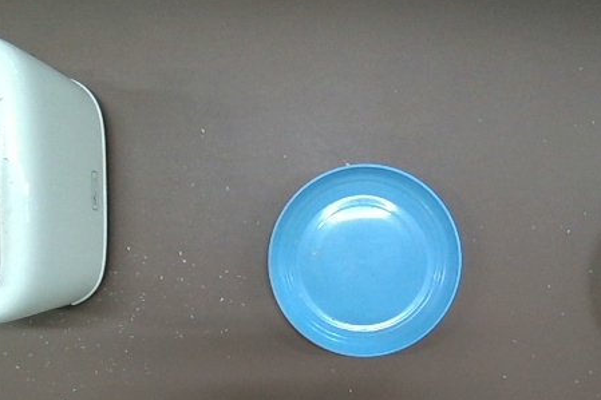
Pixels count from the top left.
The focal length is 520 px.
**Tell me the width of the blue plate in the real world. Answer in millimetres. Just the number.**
198

